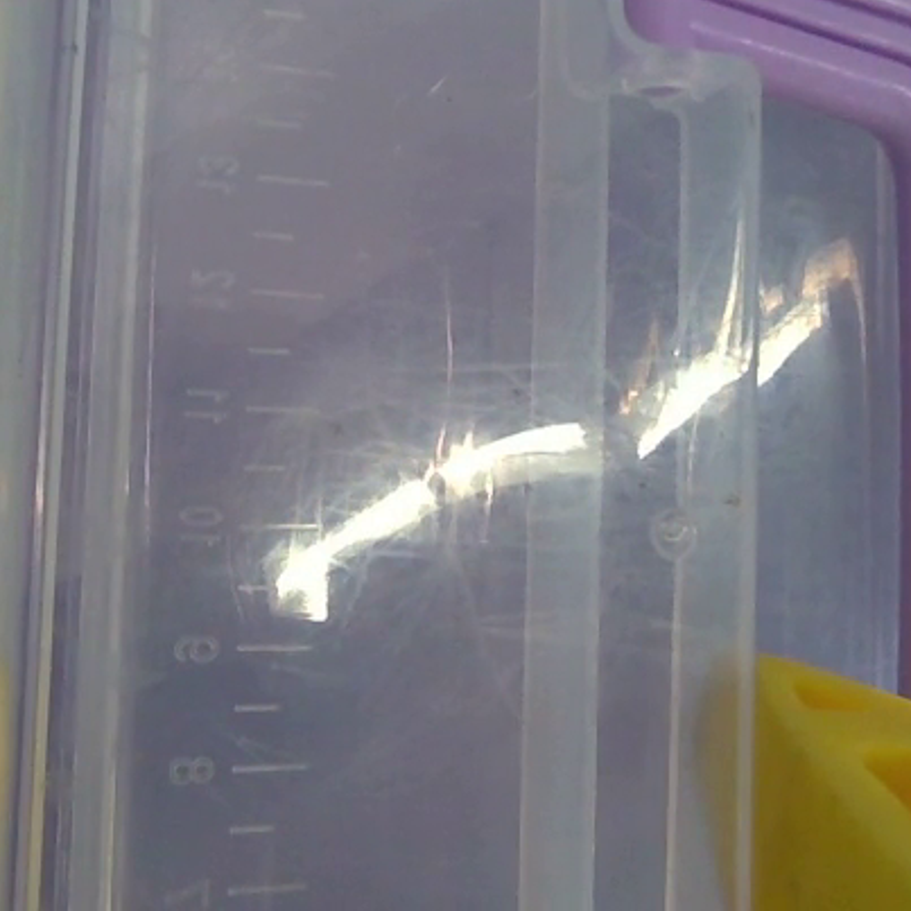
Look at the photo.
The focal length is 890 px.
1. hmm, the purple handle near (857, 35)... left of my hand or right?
right
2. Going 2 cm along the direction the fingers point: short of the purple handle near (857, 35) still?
yes
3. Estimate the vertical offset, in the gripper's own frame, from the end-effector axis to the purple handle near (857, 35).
6.3 cm up
